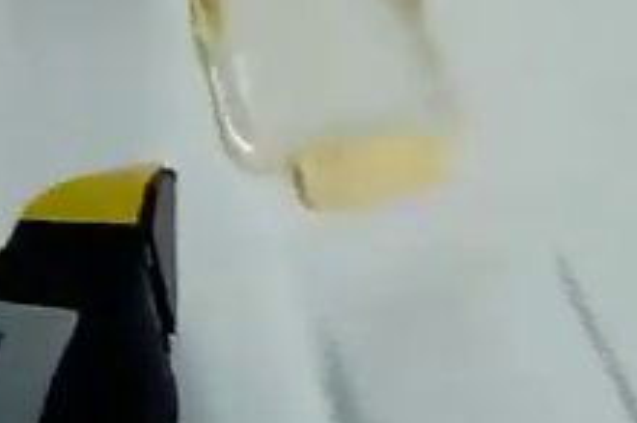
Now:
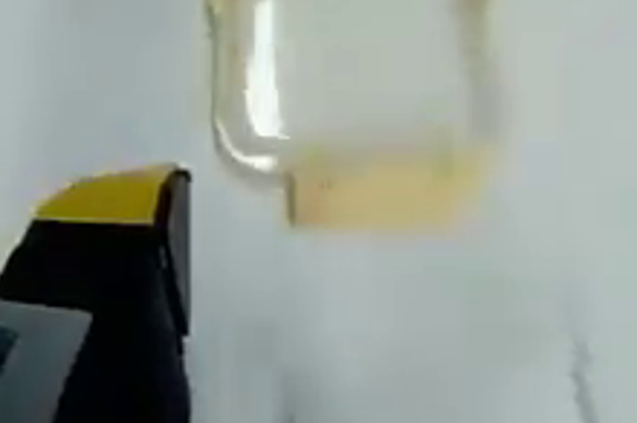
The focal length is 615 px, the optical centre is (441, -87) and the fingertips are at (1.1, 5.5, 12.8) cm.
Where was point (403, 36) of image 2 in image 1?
[358, 43]
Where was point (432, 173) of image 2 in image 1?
[413, 152]
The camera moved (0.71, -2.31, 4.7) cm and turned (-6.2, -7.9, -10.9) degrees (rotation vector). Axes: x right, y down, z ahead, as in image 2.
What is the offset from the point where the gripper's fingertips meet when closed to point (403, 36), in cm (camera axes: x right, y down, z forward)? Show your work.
Match in image 1: (358, 43)
Lens distortion: small
With the camera's turn undone = (358, 43) rotated by (6.2, 7.9, 10.9) degrees = (427, -36)
Parallax in y = -36 - 36 = -72 px
Pixels from centre = -36 - (-87) = 51 px
Depth = (focal length * move down - pixels from centre * move ahead) / parallax = (615 * (-2.31) - 51 * 4.7) / (-72) = (-1420.65 - 239.7) / (-72) = -1660.35 / (-72) = 23.1 cm
Right of the camera = (x - centre x) * depth / focal length = (403 - 441) * 23.1 / 615 = -1.4 cm
Down from the camera = (y - centre y) * depth / focal length = (36 - (-87)) * 23.1 / 615 = 4.6 cm
From the fingertips = (right, down, depth) - fingertips = (-1.4, 4.6, 23.1) - (1.1, 5.5, 12.8) = (-2.5, -0.9, 10.3) cm
If I closed now, would that point be between the fingertips? no
